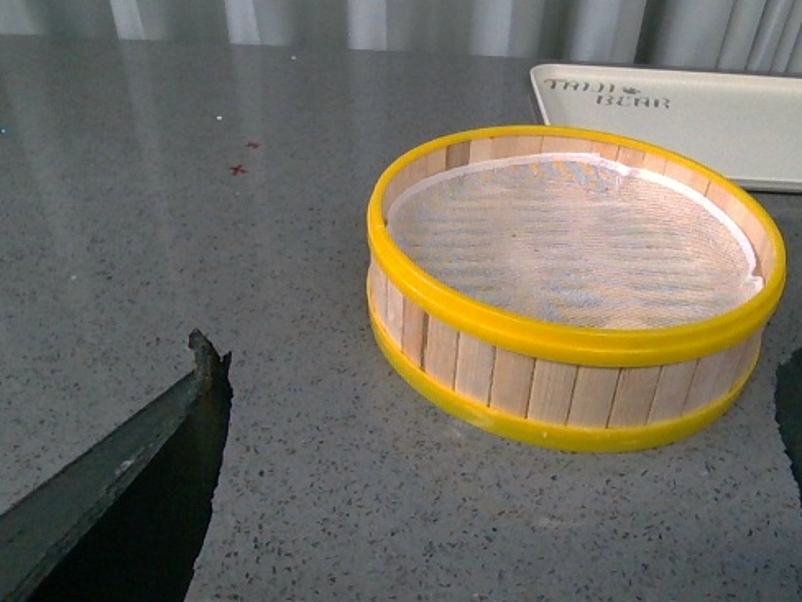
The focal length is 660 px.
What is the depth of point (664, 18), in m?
0.786
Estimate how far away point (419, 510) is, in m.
0.267
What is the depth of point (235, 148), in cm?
54.6
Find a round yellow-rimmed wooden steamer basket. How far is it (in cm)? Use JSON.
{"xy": [539, 384], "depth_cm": 28.0}
